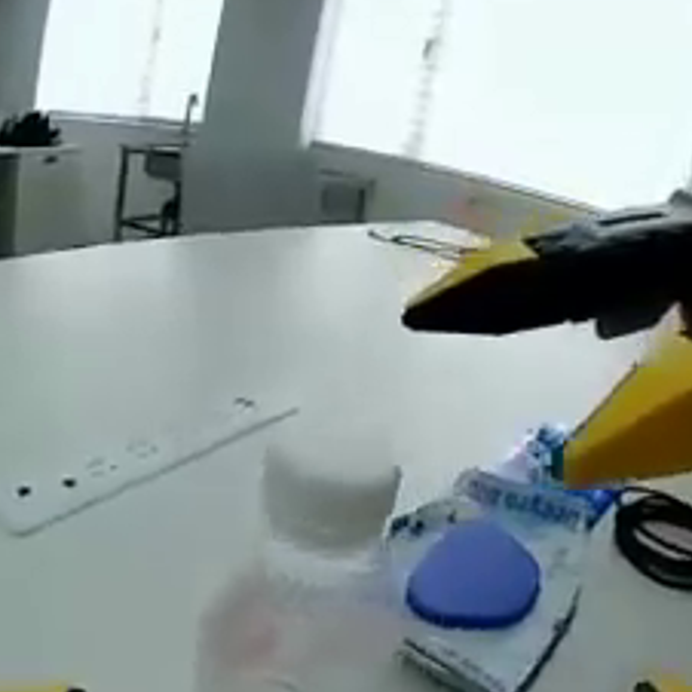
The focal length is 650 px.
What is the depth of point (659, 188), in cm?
216.5
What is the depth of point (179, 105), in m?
3.215
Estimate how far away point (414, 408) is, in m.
0.632
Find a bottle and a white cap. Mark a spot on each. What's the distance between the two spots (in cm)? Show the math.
Bottle: pixel (298, 632), depth ≈ 15.0 cm
White cap: pixel (326, 479), depth ≈ 14.1 cm
Gap in the image plane ≈ 4.0 cm
Depth gap = 15.0 - 14.1 = 0.9 cm
Total distance = sqrt(gap in the image plane^2 + depth gap^2) = sqrt(4.0^2 + 0.9^2) = 4.1 cm
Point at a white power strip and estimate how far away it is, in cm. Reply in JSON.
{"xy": [53, 491], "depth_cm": 39.2}
